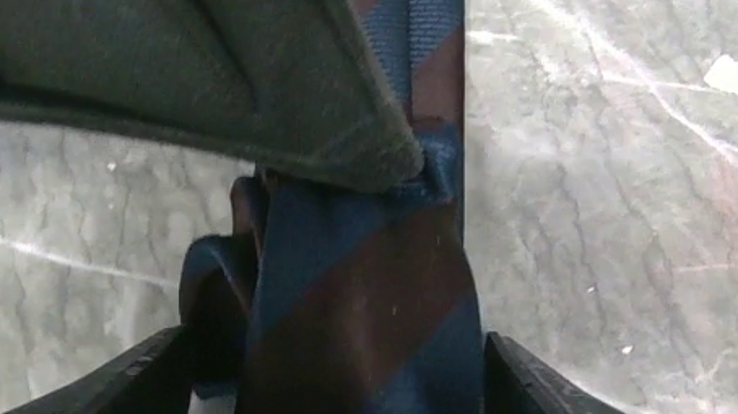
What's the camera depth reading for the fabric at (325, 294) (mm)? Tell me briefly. Along the camera's viewing axis, the fabric at (325, 294) is 124 mm out.
